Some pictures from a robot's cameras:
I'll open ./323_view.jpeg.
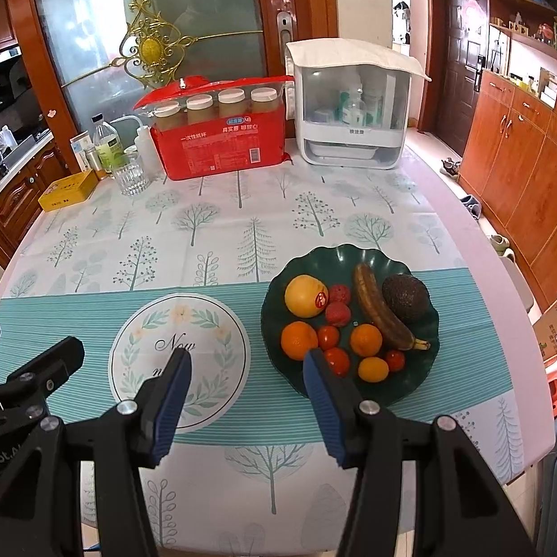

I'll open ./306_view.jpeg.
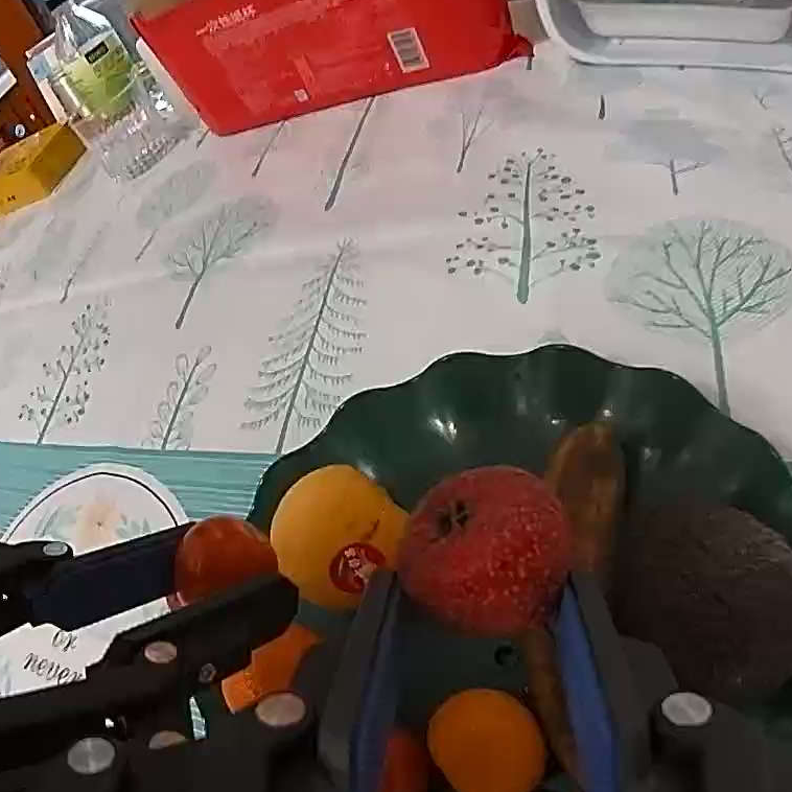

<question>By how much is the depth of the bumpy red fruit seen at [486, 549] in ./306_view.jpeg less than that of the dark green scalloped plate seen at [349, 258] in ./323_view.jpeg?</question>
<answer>11.1 inches.</answer>
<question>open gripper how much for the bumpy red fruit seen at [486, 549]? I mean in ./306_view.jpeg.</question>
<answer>1.2 inches.</answer>
